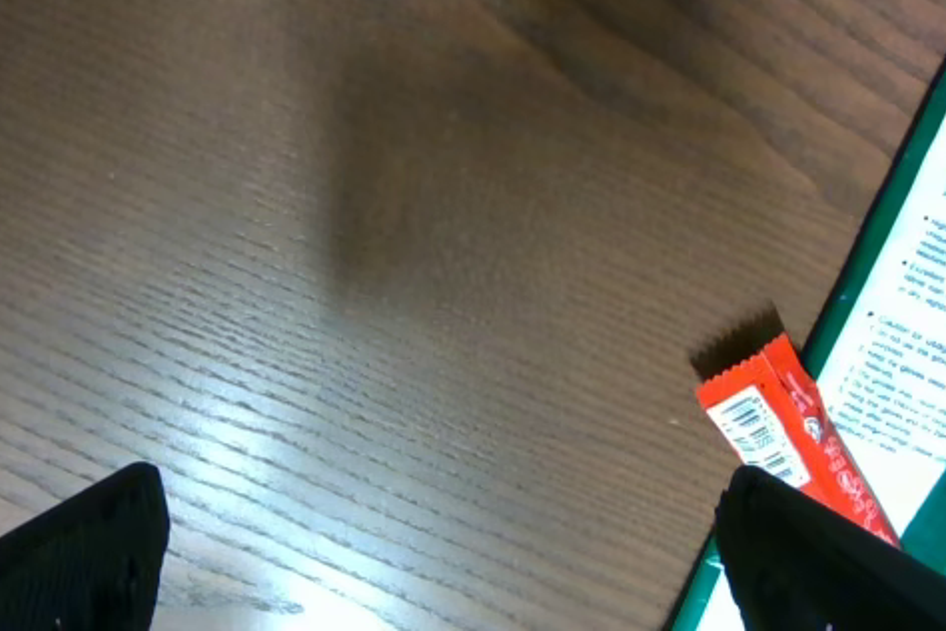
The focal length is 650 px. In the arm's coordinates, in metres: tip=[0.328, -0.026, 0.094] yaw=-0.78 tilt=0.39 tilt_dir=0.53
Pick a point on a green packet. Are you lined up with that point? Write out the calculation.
Green packet: at (937, 358)
Going straight down, the gripper lands at: (401, 356)
Gap right in the picture ~ 0.163 m
Gap up in the picture ~ 0.001 m
Picture right, in the arm's axes = (cos(yaw), sin(yaw)) = (cos(-0.78), sin(-0.78)) = (0.711, -0.703)
Picture up, in the arm's axes = (-sin(yaw), cos(yaw)) = (0.703, 0.711)
Move = gap right * picture right + gap up * picture up = 0.163 * (0.711, -0.703) + 0.001 * (0.703, 0.711) = (0.117, -0.114) m
Target = tip + move = (0.328, -0.026) + (0.117, -0.114) = (0.445, -0.140) m
Length of the move = sqrt(0.117**2 + (-0.114)**2) = 0.163 m
Lined up (within 0.02 m)? 0.163 >= 0.02, so no
